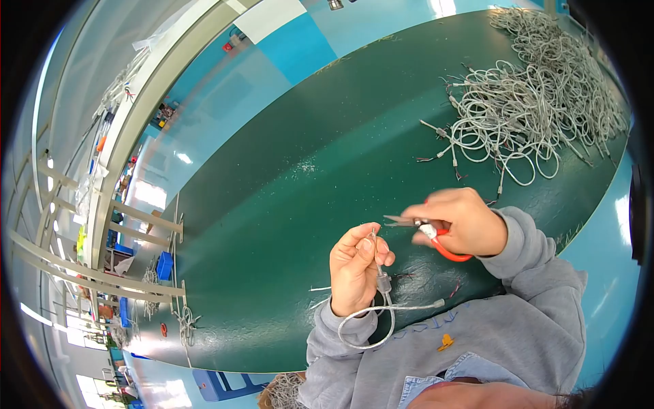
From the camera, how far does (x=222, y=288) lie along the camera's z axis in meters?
0.61

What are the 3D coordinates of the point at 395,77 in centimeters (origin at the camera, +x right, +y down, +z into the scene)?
(22.1, -43.8, 55.3)

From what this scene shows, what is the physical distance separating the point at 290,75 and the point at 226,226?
5.386 feet

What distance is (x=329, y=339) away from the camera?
0.27 meters

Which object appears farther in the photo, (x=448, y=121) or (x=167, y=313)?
(x=167, y=313)

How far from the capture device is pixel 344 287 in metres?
0.24

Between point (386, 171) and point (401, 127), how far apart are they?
13.7cm

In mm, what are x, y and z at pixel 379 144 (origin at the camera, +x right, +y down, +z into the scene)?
(134, -177, 511)

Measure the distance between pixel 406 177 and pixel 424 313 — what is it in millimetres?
299

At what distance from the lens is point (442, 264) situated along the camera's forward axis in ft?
1.18

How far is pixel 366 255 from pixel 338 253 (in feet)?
0.13

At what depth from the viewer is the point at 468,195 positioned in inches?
7.45

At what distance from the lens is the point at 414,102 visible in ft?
1.64

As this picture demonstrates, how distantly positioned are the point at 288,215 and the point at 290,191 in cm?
7.0

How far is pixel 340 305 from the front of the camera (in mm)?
251

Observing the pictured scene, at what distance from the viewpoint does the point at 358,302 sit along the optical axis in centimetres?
25.0

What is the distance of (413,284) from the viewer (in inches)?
14.72

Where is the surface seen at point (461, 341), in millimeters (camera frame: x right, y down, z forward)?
(168, 162, 184)

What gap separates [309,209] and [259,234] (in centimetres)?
18.0
